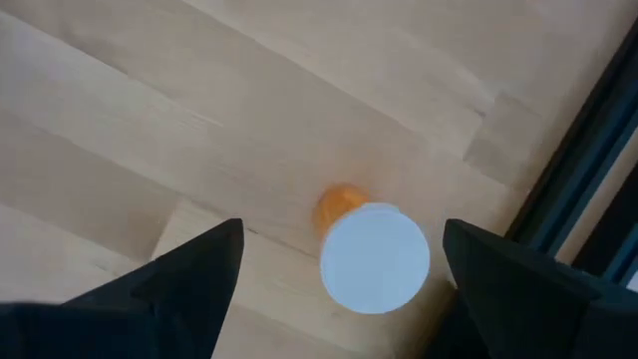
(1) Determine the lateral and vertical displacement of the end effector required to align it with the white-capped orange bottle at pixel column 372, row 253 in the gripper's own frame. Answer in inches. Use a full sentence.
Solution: Aligning the claw with the white-capped orange bottle at pixel column 372, row 253 in the gripper's frame takes 0.5 in to the right and 0.8 in down.
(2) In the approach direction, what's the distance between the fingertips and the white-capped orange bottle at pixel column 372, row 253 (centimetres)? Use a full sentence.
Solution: Counting only the direction the gripper points, the white-capped orange bottle at pixel column 372, row 253 is ahead of the jaw tips by 1.6 cm.
